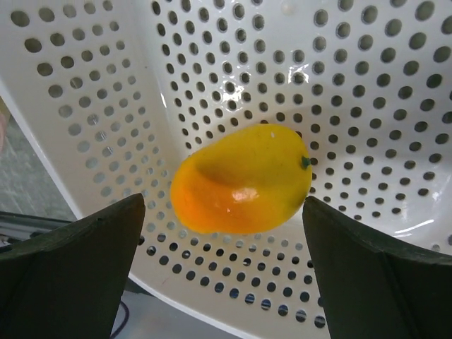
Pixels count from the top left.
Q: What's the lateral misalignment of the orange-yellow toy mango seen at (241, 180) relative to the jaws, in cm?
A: 1.0 centimetres right.
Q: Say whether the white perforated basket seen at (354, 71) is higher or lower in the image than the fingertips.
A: Higher.
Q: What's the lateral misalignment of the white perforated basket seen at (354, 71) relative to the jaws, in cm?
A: 6.8 centimetres right.
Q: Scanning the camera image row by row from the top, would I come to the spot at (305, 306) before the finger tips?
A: No.
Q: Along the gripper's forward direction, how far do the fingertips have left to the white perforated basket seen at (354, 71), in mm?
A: 48 millimetres.
